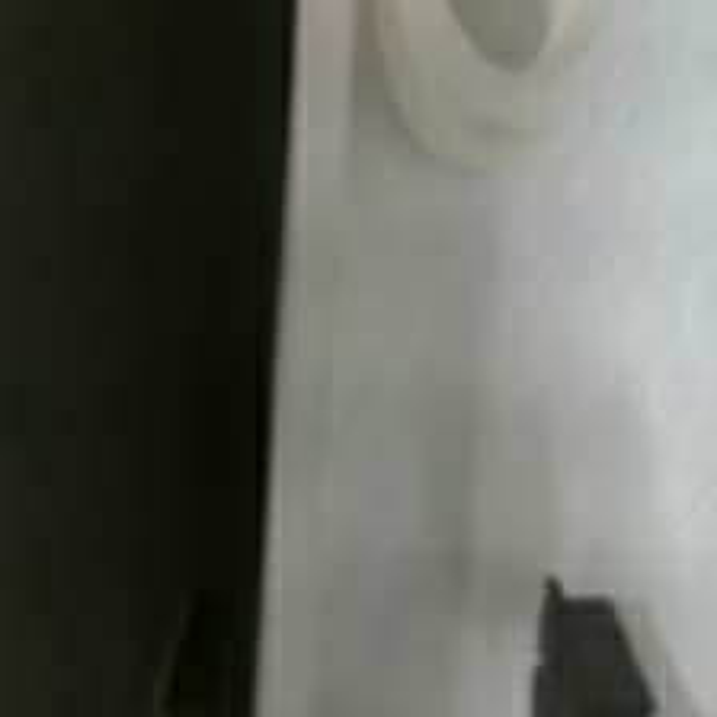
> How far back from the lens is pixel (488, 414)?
about 9.9 centimetres
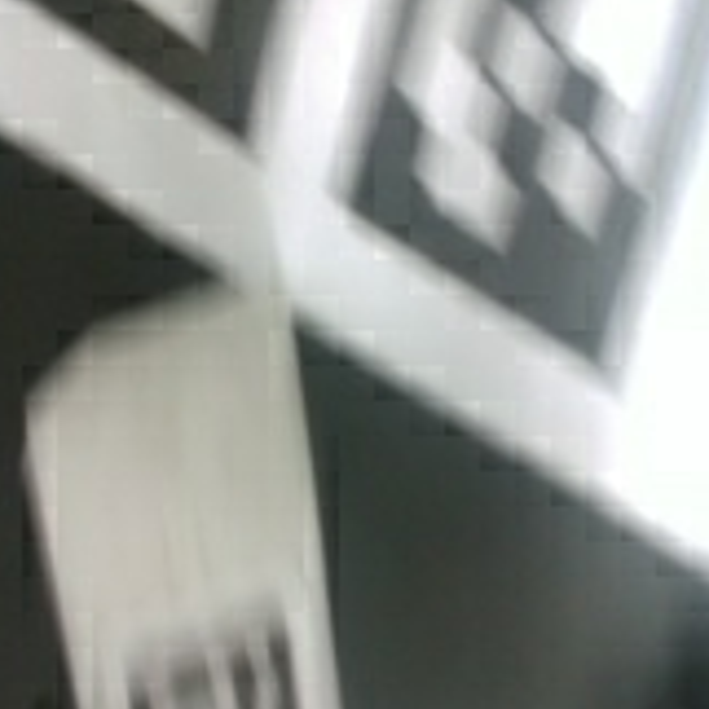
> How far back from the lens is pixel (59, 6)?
about 9.1 centimetres
